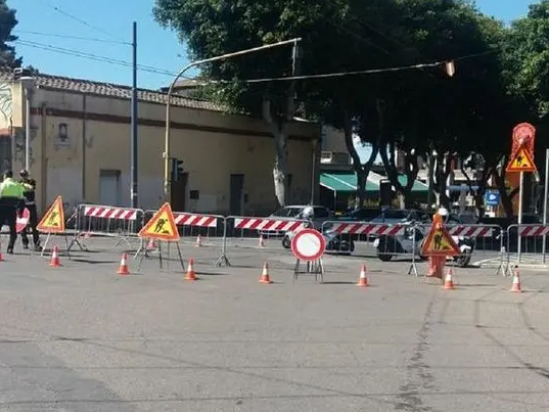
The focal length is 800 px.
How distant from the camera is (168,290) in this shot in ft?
41.2

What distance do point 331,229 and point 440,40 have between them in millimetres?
20599

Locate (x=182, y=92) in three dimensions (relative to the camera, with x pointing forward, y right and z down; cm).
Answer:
(5127, -592, -730)

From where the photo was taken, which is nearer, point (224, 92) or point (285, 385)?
point (285, 385)

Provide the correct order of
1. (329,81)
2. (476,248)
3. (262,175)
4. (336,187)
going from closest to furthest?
1. (476,248)
2. (329,81)
3. (262,175)
4. (336,187)

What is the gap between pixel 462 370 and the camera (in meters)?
7.40

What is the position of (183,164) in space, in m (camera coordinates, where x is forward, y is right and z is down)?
(36.24, -4.14, -1.91)

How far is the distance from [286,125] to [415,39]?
691 centimetres

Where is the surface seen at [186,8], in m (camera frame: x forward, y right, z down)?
(32.51, -3.58, -8.04)

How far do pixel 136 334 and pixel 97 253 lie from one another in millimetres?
10592

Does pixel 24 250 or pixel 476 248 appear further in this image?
pixel 476 248

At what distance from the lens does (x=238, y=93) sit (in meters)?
34.0

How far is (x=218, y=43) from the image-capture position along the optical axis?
1261 inches

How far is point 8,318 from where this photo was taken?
31.2ft

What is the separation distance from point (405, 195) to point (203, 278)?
3107cm

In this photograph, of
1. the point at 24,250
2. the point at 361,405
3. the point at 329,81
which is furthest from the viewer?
the point at 329,81

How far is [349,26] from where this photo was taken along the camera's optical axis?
32.7m

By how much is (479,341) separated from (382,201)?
4001cm

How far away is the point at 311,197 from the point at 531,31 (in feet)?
54.4

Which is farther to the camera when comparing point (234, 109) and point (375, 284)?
point (234, 109)

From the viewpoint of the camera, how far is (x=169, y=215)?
1595 centimetres

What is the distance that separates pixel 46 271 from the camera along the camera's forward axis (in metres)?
14.5

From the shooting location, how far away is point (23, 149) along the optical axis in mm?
29468
